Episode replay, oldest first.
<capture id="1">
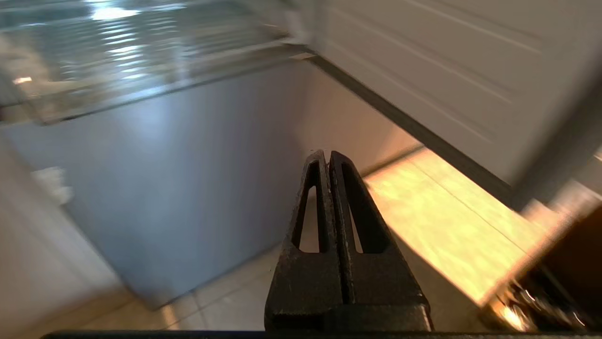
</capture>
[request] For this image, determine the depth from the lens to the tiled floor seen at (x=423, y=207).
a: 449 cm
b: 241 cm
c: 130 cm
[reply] c
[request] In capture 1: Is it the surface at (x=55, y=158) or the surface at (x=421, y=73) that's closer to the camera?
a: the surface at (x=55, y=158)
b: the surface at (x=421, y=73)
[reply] b
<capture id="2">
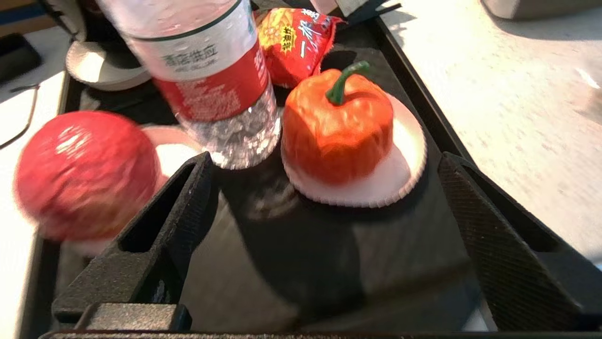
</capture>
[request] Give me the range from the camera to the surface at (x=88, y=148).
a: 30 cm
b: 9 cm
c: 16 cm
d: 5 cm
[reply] c
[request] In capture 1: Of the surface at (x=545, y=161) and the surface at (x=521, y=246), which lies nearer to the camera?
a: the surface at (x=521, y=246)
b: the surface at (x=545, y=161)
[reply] b
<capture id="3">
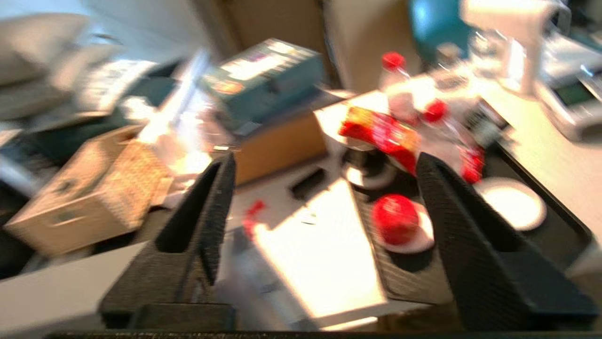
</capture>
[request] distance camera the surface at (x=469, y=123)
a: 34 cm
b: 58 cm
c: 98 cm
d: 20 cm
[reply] b
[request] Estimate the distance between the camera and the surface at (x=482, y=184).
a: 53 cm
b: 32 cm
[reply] a
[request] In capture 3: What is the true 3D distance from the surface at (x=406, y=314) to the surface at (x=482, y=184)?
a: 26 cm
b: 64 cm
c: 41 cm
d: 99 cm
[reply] a
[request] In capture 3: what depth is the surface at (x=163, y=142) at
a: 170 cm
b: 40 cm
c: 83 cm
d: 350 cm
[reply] c
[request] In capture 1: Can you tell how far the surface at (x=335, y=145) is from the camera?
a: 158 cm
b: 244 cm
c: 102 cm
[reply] c
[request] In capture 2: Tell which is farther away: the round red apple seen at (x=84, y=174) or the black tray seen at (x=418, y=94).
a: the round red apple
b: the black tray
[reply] b
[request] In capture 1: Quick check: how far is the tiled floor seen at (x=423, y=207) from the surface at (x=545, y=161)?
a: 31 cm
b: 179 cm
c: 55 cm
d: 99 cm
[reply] d
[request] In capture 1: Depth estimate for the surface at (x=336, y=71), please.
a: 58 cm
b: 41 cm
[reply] a
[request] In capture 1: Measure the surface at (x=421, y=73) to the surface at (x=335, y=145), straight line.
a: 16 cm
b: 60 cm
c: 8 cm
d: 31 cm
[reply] b
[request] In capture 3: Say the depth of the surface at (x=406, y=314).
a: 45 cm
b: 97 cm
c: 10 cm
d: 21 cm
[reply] a
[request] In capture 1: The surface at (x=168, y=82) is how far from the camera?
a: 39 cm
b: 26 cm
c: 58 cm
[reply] c
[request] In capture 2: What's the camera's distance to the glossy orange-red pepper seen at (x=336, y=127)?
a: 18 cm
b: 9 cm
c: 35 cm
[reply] a
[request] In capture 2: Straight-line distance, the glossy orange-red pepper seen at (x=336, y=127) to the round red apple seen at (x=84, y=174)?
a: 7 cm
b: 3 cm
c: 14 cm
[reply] c
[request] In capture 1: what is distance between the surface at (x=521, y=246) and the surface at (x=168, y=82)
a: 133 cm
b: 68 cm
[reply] a
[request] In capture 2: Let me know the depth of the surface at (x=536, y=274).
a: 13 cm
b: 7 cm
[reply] b
